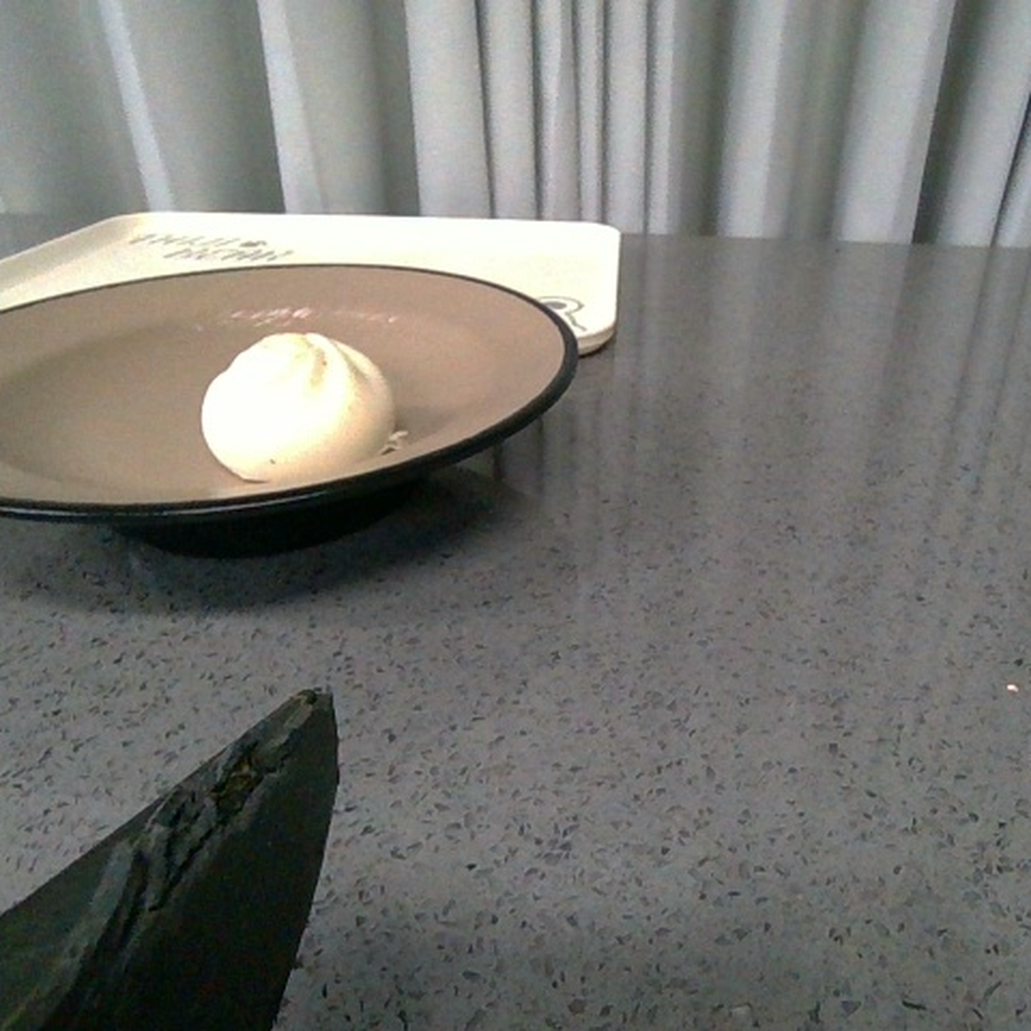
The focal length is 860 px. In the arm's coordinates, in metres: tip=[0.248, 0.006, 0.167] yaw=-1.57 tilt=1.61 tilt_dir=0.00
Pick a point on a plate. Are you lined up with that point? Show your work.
Plate: pixel (52, 409)
Going straight down, the gripper lands: below the picture
Gap right in the picture ≈ -0.197 m
Gap up in the picture ≈ 0.199 m
Picture right, in the arm's axes = (cos(yaw), sin(yaw)) = (cos(-1.57), sin(-1.57)) = (0.001, -1.000)
Picture up, in the arm's axes = (-sin(yaw), cos(yaw)) = (1.000, 0.001)
Move = gap right × picture right + gap up × picture up = -0.197 × (0.001, -1.000) + 0.199 × (1.000, 0.001) = (0.199, 0.197) m
New position = tip + move = (0.248, 0.006) + (0.199, 0.197) = (0.447, 0.203) m
Length of the move = √(0.199² + 0.197²) = 0.280 m
Lined up (within 0.02 m)? 0.280 ≥ 0.02, so no
